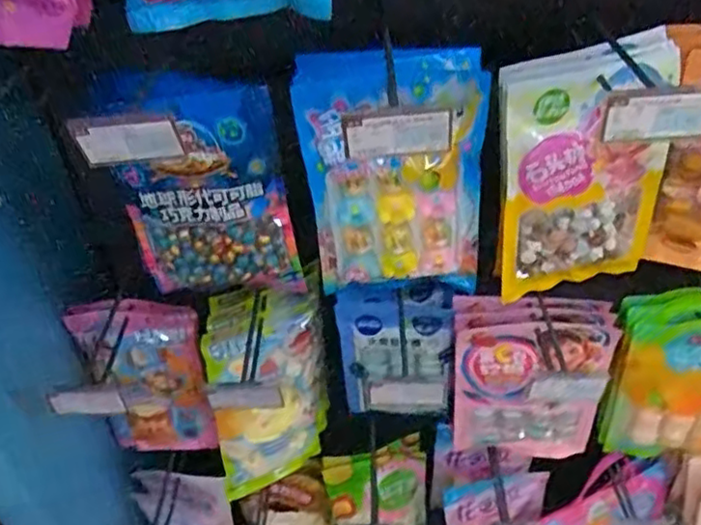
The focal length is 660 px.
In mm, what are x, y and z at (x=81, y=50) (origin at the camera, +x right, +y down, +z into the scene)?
(-211, -166, 520)

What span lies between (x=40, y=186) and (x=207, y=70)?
198 millimetres

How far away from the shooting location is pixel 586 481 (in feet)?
3.081

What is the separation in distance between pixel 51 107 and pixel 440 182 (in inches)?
14.03

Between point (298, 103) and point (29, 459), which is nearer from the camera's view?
point (298, 103)

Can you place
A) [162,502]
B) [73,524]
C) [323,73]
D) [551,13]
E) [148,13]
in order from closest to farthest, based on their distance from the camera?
[148,13] → [323,73] → [551,13] → [73,524] → [162,502]

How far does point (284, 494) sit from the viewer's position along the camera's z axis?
0.996 meters

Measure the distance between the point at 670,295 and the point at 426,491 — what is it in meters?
0.487

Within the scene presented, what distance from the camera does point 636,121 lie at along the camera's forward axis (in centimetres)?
48.0

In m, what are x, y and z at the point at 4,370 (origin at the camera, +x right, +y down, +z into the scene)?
(-0.343, 0.107, 0.657)

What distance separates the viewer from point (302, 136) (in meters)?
0.642

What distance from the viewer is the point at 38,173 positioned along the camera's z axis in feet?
2.005

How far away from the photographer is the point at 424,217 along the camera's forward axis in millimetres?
679

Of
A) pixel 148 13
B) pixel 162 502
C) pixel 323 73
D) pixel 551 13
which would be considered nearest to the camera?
pixel 148 13

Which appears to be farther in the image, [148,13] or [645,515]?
[645,515]

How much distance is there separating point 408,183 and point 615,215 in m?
0.227

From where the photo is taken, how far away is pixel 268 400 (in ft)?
2.237

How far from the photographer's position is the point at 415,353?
85.4 centimetres

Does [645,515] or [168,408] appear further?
[645,515]

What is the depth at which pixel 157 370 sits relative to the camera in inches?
33.13

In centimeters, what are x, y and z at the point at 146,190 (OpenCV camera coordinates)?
(-19.3, -6.8, 62.9)

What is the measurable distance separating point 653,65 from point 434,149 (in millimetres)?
269

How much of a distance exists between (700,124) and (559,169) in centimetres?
16.4
